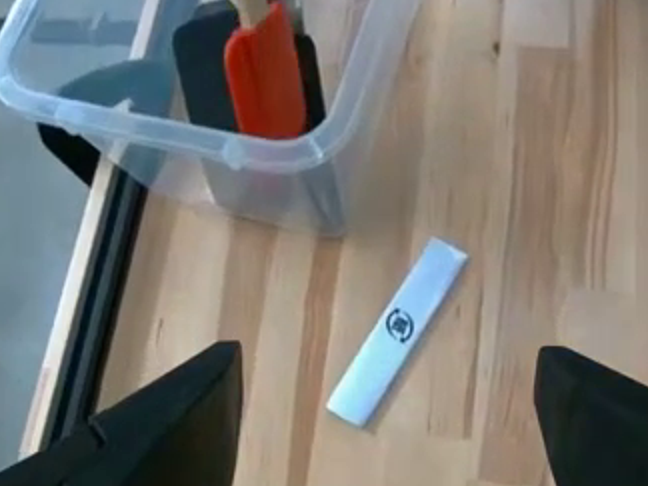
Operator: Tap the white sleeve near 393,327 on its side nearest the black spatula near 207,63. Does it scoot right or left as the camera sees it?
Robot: right
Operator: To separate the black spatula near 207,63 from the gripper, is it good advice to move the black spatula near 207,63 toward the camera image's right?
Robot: no
